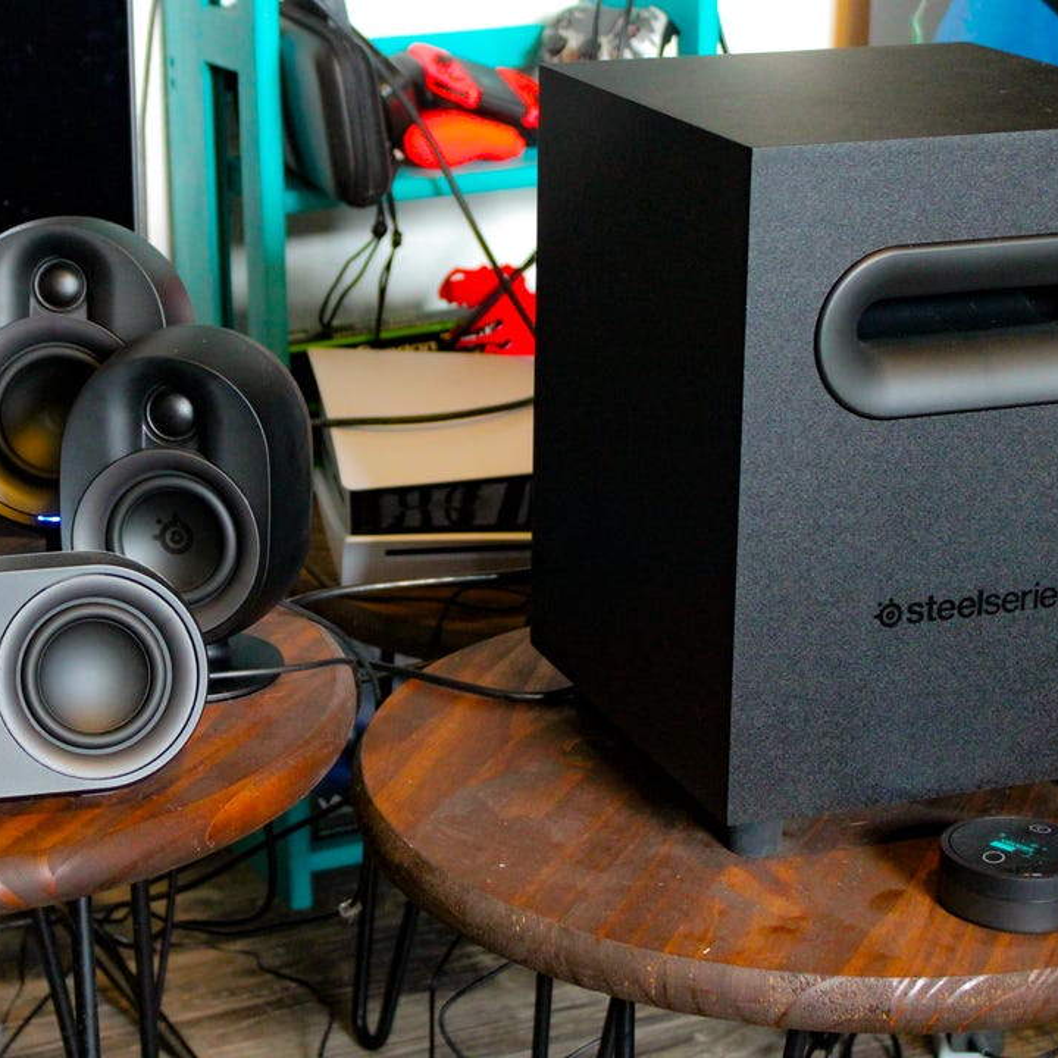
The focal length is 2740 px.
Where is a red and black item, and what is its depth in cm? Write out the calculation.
Position in the image: (463, 108)
Edges: (398, 87), (538, 125)
Size in the image = sqrt((538 - 398)^2 + (125 - 87)^2) = 145 px
Physical size: about 9.7 cm
Distance = focal length * physical size / size in the image = 2740 * 9.7 / 145 = 183.3 cm
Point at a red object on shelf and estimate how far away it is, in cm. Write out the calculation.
Position in the image: (462, 140)
Edges: (403, 140), (525, 140)
Size in the image = 525 - 403 = 122 px
Physical size: about 8.2 cm
Distance = focal length * physical size / size in the image = 2740 * 8.2 / 122 = 184.2 cm
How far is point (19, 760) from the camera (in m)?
1.21
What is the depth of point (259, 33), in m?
1.77
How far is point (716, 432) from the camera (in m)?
1.08
